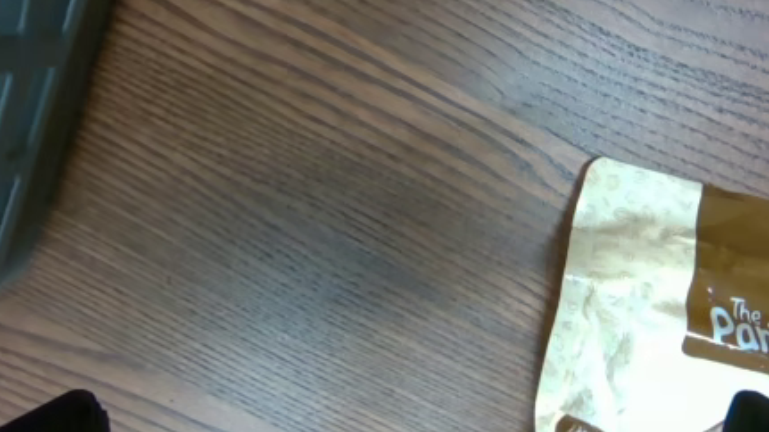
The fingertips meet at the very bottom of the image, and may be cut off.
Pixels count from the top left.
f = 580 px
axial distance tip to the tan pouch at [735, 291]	10 centimeters
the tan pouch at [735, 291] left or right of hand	right
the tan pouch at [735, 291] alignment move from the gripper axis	12 centimeters to the right, then 4 centimeters down
